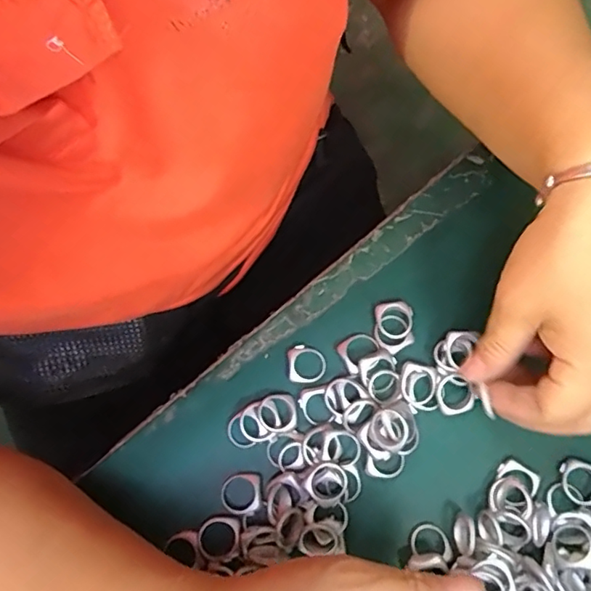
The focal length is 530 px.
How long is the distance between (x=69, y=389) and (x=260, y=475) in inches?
6.19

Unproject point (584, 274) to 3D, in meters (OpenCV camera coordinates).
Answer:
(0.118, -0.009, 0.218)

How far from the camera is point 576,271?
0.219m

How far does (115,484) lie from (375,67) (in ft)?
3.424

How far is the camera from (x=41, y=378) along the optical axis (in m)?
0.358

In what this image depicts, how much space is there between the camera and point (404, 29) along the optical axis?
0.307 metres

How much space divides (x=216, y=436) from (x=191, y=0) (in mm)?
215

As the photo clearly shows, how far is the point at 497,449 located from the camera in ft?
0.968

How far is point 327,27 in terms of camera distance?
0.726 ft

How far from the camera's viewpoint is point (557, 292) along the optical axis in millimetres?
224

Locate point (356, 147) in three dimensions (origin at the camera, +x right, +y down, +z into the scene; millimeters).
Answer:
(52, -127, 459)

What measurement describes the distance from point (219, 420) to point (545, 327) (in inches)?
6.94

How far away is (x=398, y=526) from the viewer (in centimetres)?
28.9

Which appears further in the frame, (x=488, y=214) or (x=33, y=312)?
(x=488, y=214)

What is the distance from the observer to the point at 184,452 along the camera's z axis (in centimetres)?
30.0

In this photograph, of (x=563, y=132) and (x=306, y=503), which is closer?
(x=563, y=132)

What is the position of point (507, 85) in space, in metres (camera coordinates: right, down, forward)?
(0.101, -0.100, 0.254)

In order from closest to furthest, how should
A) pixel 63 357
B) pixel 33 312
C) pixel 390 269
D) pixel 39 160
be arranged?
pixel 39 160, pixel 33 312, pixel 390 269, pixel 63 357

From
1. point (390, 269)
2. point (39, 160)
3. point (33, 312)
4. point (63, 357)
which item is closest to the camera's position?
point (39, 160)

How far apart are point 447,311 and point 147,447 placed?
0.616 feet

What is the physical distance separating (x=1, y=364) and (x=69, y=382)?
0.142 feet

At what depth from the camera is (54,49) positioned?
0.169 metres
